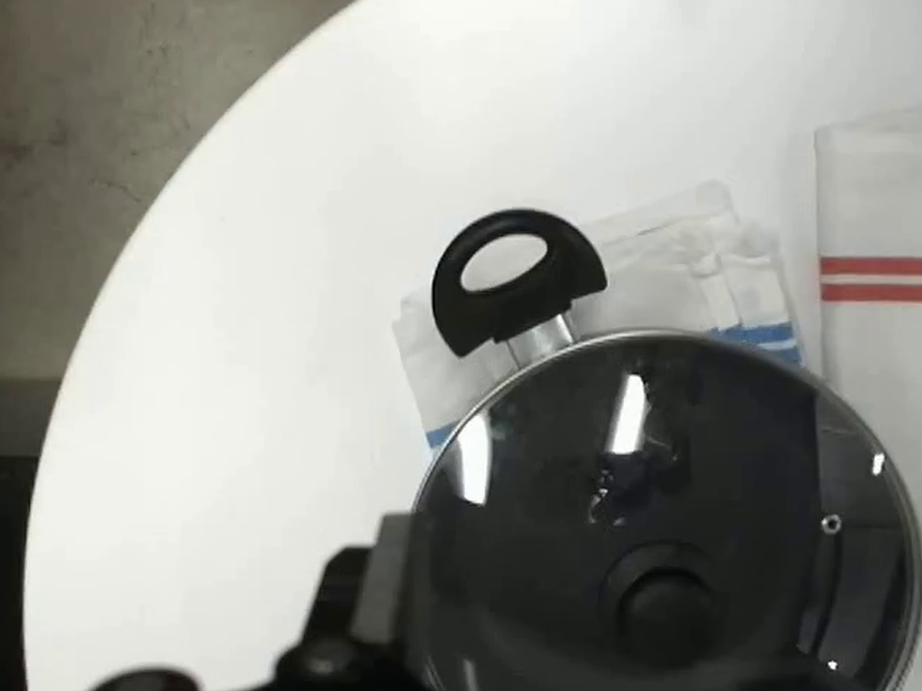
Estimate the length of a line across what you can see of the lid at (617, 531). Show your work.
Actual size ≈ 24.1 cm
Opposite edges: (440, 455), (909, 657)
Apparent size = sqrt((909 - 440)^2 + (657 - 455)^2) = 511 px
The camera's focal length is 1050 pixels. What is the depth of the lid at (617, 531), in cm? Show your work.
Distance = focal length * actual size / apparent size = 1050 * 24.1 / 511 = 49.5 cm
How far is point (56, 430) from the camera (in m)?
0.66
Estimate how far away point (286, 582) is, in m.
0.65
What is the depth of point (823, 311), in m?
0.59
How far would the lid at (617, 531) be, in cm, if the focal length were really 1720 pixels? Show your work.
Distance = focal length * actual size / apparent size = 1720 * 24.1 / 511 = 81.1 cm
